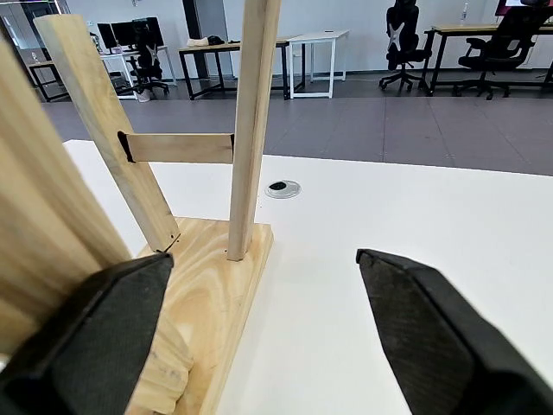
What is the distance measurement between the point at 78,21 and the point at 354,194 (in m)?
0.34

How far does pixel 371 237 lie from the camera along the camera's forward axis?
30.3 centimetres

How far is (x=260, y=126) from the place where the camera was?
190mm

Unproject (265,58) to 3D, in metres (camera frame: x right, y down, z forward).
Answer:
(-0.004, -0.109, 0.166)

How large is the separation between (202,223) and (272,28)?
8.64 inches

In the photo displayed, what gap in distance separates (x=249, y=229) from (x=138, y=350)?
181 millimetres

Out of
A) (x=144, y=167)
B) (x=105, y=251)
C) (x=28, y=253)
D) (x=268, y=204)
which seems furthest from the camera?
(x=268, y=204)

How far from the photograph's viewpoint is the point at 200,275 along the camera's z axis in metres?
0.26

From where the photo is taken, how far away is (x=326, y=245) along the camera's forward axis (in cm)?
29.7

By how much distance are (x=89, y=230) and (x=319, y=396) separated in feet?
0.60

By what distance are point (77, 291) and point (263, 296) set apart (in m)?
0.20

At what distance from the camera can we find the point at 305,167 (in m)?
0.45

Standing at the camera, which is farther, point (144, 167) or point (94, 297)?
point (144, 167)

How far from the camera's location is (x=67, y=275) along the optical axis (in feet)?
0.22

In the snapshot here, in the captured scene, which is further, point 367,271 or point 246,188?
point 246,188

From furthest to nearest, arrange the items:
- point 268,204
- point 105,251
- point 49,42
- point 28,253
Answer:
1. point 268,204
2. point 49,42
3. point 105,251
4. point 28,253

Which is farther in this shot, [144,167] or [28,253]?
[144,167]

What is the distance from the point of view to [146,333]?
8.2 centimetres

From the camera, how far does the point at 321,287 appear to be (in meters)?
0.25

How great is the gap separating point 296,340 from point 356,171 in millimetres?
303

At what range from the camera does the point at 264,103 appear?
0.610 ft

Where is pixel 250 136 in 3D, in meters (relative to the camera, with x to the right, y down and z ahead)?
(-0.016, -0.069, 0.189)

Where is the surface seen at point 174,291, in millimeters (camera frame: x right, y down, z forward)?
(-91, 57, 247)
